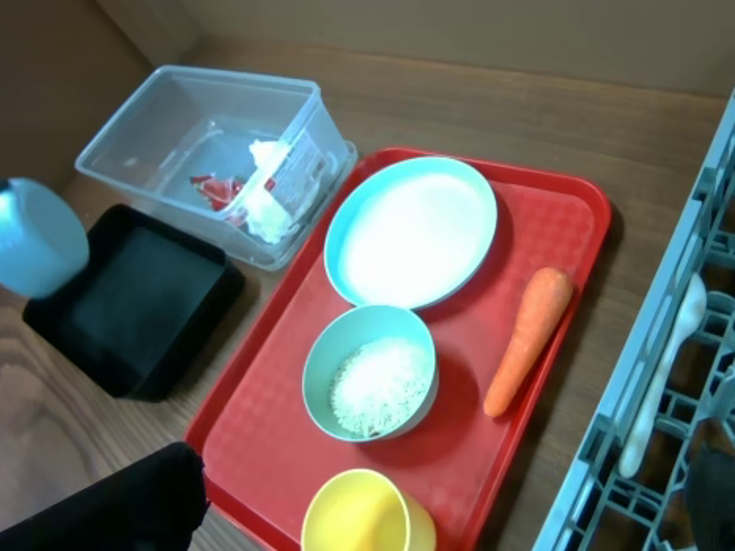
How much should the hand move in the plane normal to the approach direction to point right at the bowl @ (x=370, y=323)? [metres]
left: 0.067 metres, down: 0.151 metres
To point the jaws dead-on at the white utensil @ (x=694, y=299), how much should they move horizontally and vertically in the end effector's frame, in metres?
right: 0.179 metres, down: 0.092 metres
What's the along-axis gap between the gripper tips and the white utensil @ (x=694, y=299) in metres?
~0.257 metres
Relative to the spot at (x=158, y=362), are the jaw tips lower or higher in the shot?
lower
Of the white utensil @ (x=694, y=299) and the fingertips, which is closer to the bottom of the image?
the fingertips
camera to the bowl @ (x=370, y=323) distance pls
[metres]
~0.456 metres
